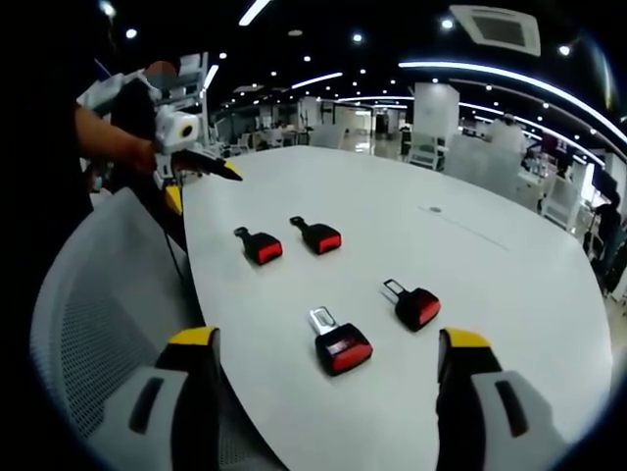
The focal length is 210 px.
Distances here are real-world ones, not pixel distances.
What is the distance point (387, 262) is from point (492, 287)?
21.3 cm

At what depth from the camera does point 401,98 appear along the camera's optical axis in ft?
14.793

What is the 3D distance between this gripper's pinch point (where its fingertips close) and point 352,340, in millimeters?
85

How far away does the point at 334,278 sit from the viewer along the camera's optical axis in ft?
1.035

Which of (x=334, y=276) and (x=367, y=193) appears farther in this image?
(x=367, y=193)

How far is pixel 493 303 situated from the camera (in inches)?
9.55

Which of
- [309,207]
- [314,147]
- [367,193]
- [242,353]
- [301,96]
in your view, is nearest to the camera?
[242,353]

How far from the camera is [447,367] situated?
0.229 ft

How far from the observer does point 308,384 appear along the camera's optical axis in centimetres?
17.6

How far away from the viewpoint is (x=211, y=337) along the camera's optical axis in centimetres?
9.3

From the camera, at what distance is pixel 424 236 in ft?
1.372

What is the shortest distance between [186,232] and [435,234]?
24.08 inches

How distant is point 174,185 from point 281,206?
1.042 ft

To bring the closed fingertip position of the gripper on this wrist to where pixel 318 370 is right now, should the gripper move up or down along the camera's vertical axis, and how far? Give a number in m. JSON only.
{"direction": "down", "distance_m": 0.075}

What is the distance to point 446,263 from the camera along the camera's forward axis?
33.7 cm

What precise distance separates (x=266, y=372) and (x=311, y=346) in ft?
0.194

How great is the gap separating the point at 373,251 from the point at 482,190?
2.898 ft

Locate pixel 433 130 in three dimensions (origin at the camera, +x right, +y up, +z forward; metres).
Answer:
(2.658, 2.584, 3.853)

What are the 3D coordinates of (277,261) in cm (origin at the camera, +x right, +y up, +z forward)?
(-7.3, -3.5, 35.2)

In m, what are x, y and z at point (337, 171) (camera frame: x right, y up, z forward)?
(0.077, 0.313, 0.894)

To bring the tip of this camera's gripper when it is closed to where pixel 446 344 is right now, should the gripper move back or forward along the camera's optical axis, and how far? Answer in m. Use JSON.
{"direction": "back", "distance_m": 0.043}

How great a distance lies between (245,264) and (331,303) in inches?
6.64

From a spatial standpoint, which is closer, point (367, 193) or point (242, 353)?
point (242, 353)

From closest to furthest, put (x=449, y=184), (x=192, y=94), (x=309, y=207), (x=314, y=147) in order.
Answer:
(x=309, y=207) < (x=449, y=184) < (x=314, y=147) < (x=192, y=94)

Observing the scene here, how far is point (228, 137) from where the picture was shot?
16.845ft

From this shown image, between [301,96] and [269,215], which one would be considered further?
[301,96]

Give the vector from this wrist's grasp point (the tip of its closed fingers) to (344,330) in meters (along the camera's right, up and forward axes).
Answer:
(0.022, -0.034, 0.083)
